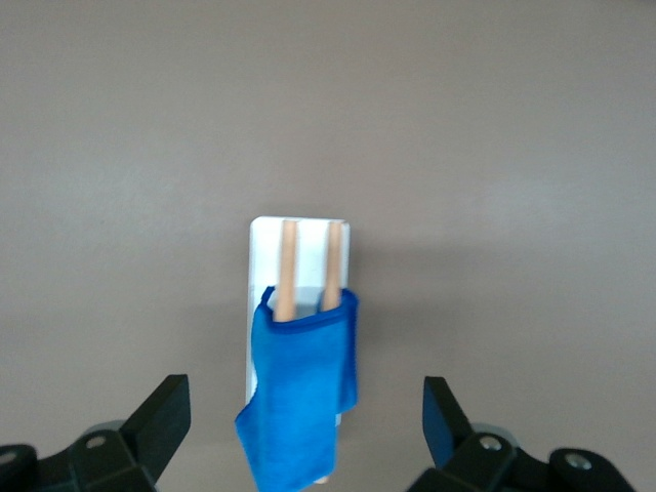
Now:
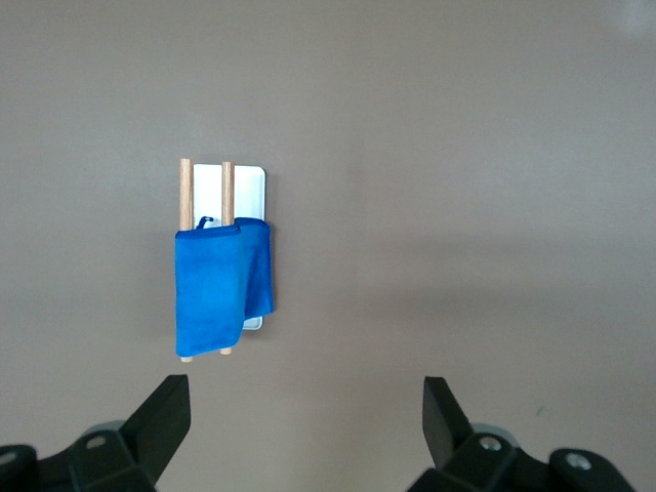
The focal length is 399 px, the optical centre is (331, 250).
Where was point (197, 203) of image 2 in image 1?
[258, 267]
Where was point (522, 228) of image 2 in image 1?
[635, 289]
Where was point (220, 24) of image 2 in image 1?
[293, 40]
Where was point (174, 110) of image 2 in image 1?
[230, 145]
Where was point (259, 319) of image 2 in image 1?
[338, 416]
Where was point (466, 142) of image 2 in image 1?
[577, 192]
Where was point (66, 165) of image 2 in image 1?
[75, 216]
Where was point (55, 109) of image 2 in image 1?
[64, 140]
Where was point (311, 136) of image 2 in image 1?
[402, 183]
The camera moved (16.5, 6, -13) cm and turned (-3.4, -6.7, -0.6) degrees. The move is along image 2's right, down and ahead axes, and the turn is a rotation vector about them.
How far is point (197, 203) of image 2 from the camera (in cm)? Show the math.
Match in image 1: (258, 267)
Lens distortion: small
With the camera's turn undone = (258, 267) rotated by (3.4, 6.7, 0.6) degrees = (305, 243)
Shift in x = 305 - 197 = 108 px
Pixels from centre = 305 - 331 = -26 px
Depth = (focal length * move right - pixels from centre * move ahead) / shift = (399 * 16.5 - (-26) * (-13)) / 108 = (6583.5 - 338) / 108 = 6245.5 / 108 = 57.8 cm
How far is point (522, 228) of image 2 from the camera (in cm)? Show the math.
Match in image 1: (635, 289)
Lens distortion: small
With the camera's turn undone = (635, 289) rotated by (3.4, 6.7, 0.6) degrees = (714, 272)
Shift in x = 714 - 522 = 192 px
Pixels from centre = 714 - 331 = 383 px
Depth = (focal length * move right - pixels from centre * move ahead) / shift = (399 * 16.5 - 383 * (-13)) / 192 = (6583.5 - (-4979)) / 192 = 11562.5 / 192 = 60.2 cm
